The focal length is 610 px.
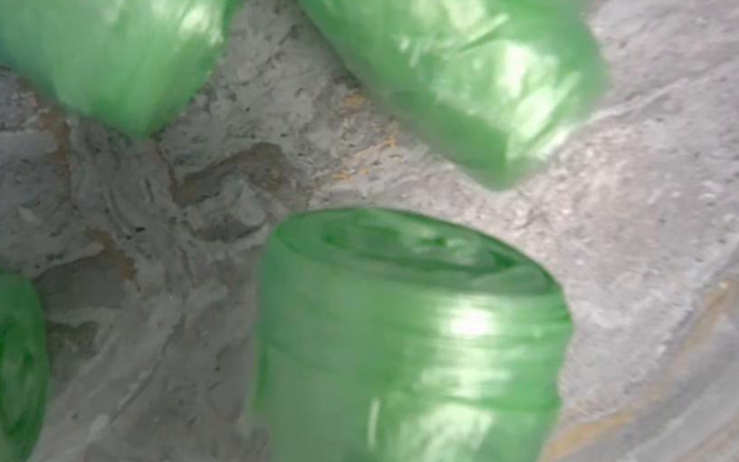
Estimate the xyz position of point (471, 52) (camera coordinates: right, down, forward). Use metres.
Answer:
(0.017, -0.029, 0.103)

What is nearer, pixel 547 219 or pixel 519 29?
pixel 519 29

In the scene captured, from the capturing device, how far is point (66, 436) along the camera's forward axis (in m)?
0.140

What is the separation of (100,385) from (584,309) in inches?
4.67

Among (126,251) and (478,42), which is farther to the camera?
(126,251)

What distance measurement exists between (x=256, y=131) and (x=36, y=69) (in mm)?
44

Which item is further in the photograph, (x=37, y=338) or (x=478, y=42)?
(x=37, y=338)

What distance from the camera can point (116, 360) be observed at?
0.454 ft

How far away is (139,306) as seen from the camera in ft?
0.449

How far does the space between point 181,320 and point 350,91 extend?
62mm

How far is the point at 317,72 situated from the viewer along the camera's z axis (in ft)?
0.437

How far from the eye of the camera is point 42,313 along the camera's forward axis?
0.438 ft

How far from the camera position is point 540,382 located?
0.081 meters

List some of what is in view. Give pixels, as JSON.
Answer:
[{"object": "green roll", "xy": [409, 374]}]

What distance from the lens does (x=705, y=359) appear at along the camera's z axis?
0.540 feet

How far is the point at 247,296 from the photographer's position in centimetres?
14.0

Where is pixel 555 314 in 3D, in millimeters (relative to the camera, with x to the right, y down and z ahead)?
(25, 10, 81)
